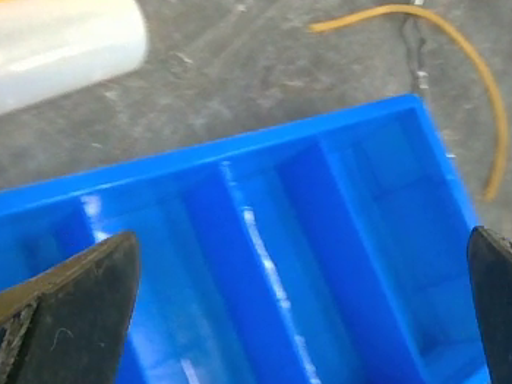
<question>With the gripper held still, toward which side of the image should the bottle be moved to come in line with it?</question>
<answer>Right.</answer>
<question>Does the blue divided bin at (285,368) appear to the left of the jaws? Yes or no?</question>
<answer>Yes.</answer>
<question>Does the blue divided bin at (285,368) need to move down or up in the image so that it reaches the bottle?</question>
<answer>Up.</answer>
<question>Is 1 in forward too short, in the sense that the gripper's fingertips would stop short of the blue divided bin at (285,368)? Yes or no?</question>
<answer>Yes.</answer>
